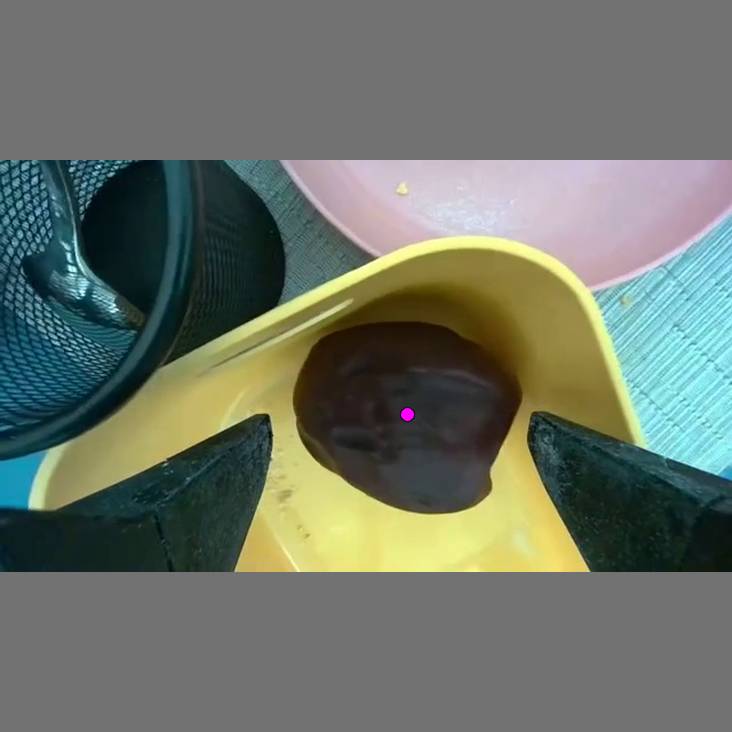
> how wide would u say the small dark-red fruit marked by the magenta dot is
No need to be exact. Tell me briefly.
roughly 70mm
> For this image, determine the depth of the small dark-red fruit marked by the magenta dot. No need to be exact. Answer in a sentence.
It's 110mm away.
